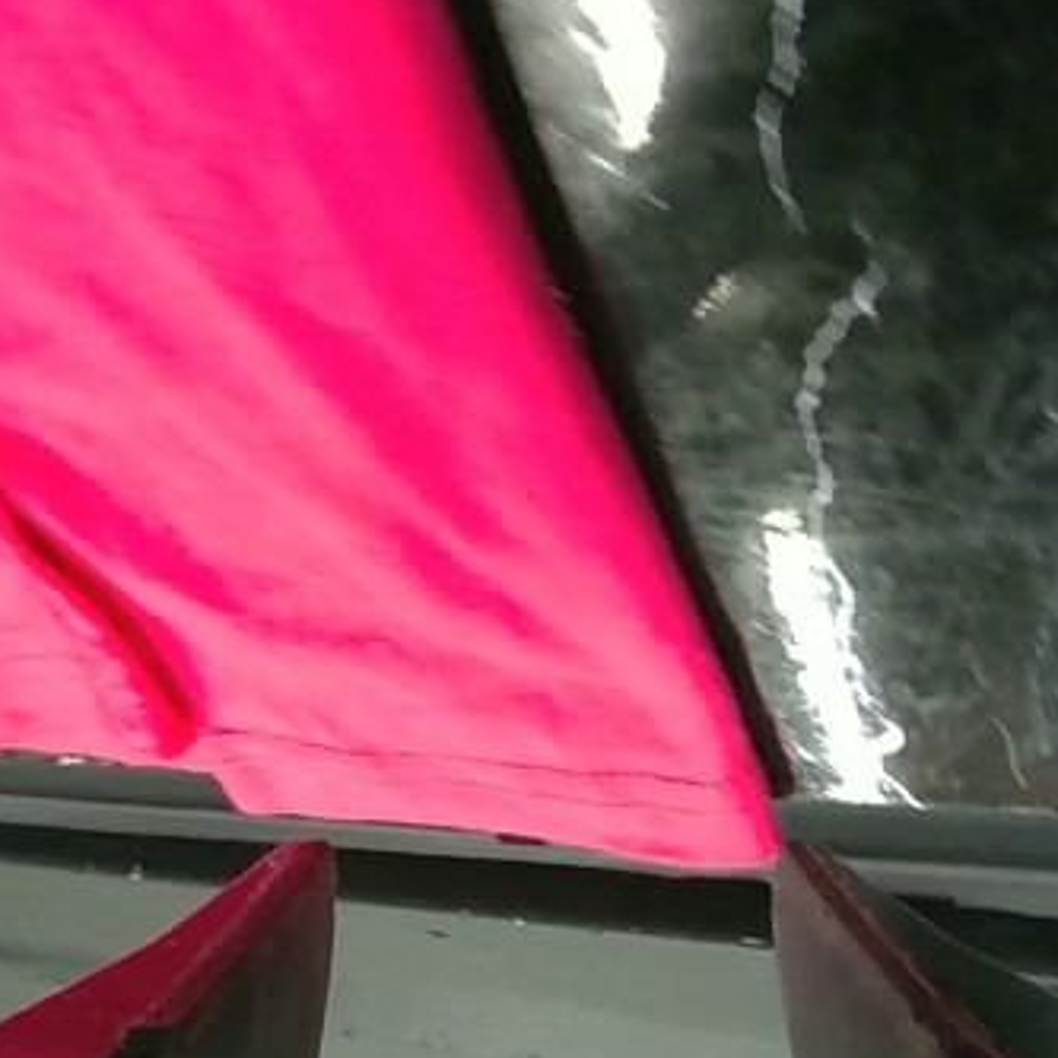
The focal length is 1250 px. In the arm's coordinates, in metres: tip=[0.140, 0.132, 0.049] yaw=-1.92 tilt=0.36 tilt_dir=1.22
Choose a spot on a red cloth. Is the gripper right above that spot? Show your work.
Red cloth: at (55, 341)
Spot straight below the gripper: (641, 665)
Offset right in the image ~ -0.083 m
Offset up in the image ~ 0.034 m
Image right, in the arm's axes = (cos(yaw), sin(yaw)) = (cos(-1.92), sin(-1.92)) = (-0.342, -0.940)
Image up, in the arm's axes = (-sin(yaw), cos(yaw)) = (0.940, -0.342)
Move = offset right * image right + offset up * image up = -0.083 * (-0.342, -0.940) + 0.034 * (0.940, -0.342) = (0.060, 0.066) m
Target = tip + move = (0.140, 0.132) + (0.060, 0.066) = (0.200, 0.198) m
Length of the move = sqrt(0.060**2 + 0.066**2) = 0.089 m
Lined up (within 0.02 m)? 0.089 >= 0.02, so no
